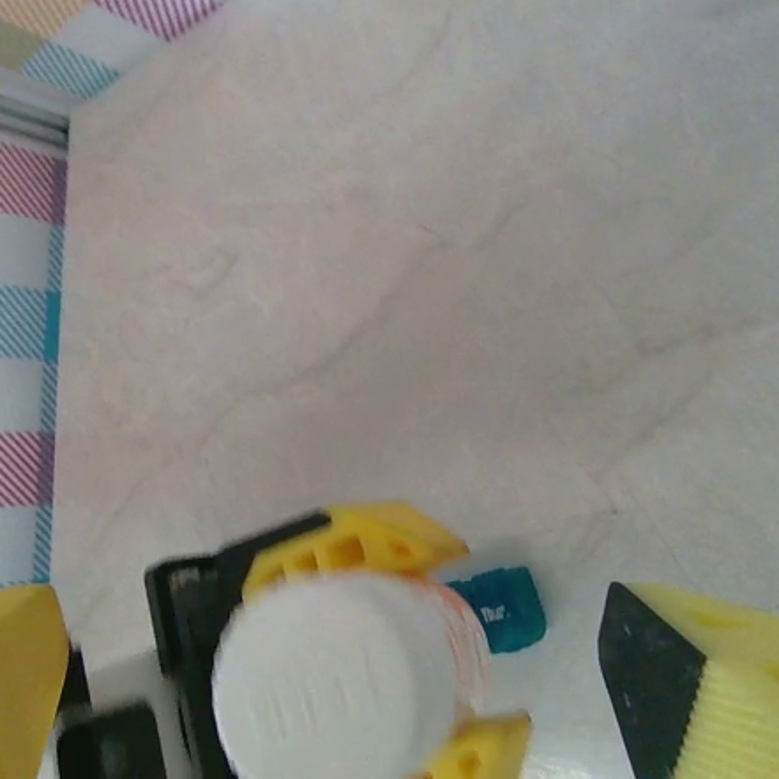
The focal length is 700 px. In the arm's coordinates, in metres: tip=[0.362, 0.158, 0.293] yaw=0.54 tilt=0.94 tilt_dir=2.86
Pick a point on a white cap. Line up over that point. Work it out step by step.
White cap: at (336, 682)
Where the gripper would land: (777, 518)
Offset right in the image ≈ -0.021 m
Offset up in the image ≈ -0.016 m
Image right, in the arm's axes = (cos(yaw), sin(yaw)) = (cos(0.54), sin(0.54)) = (0.858, 0.514)
Image up, in the arm's axes = (-sin(yaw), cos(yaw)) = (-0.514, 0.858)
Move = offset right · image right + offset up · image up = -0.021 · (0.858, 0.514) + (-0.016) · (-0.514, 0.858) = (-0.010, -0.025) m
Goal = tip + move = (0.362, 0.158) + (-0.010, -0.025) = (0.352, 0.133) m
Distance to move = √((-0.010)² + (-0.025)²) = 0.027 m
Lined up before moving (within 0.02 m)? 0.027 ≥ 0.02, so no
